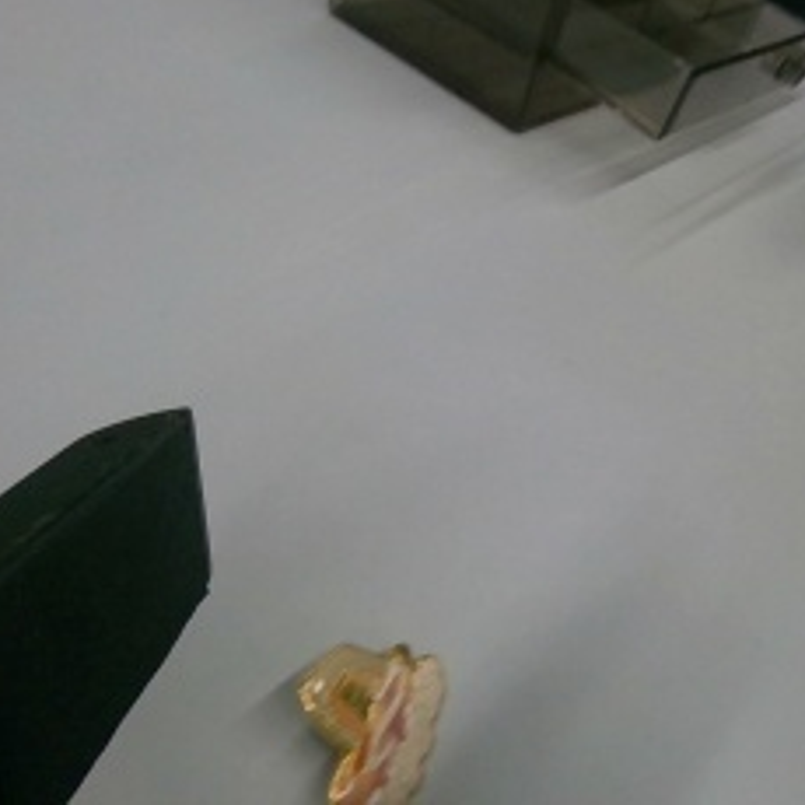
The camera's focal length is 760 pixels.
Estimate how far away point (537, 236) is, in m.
0.302
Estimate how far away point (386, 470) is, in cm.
21.1
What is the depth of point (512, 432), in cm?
23.1
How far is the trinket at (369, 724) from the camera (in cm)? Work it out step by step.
True size ≈ 2.6 cm
Opposite edges: (313, 724), (435, 724)
Size in the image = 435 - 313 = 122 px
Depth = focal length · true size / size in the image = 760 · 2.6 / 122 = 16.2 cm
